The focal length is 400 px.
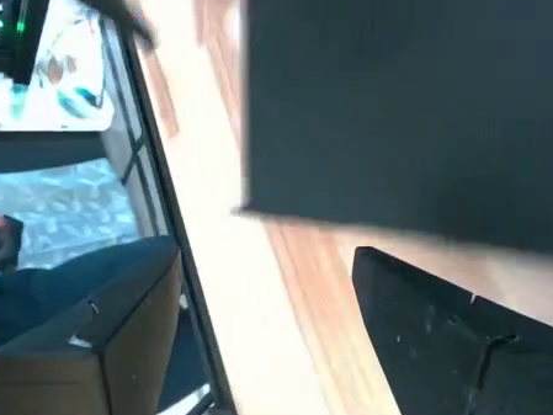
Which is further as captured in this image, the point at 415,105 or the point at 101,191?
the point at 101,191

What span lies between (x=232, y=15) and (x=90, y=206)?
2.319 meters

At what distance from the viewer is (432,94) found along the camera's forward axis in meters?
0.118

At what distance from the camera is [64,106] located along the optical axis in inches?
99.77

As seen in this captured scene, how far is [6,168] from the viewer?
6.768 feet

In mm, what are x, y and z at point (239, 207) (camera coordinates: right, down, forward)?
(-18, 0, 187)

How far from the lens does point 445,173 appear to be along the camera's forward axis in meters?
0.118

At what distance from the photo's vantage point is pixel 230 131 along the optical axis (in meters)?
0.188

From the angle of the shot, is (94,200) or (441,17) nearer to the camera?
(441,17)

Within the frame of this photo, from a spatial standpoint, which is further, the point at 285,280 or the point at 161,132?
the point at 161,132

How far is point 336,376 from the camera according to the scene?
0.153m

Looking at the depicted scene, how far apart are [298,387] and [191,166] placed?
0.395 ft

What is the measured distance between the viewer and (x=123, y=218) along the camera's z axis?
2.341m

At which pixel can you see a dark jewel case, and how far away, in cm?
[436,104], 11.8 cm

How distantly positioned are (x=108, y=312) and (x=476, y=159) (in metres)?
0.098

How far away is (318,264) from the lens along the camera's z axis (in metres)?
0.155

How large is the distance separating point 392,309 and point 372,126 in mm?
66

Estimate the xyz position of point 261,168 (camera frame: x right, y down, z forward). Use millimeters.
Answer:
(-7, -17, 174)
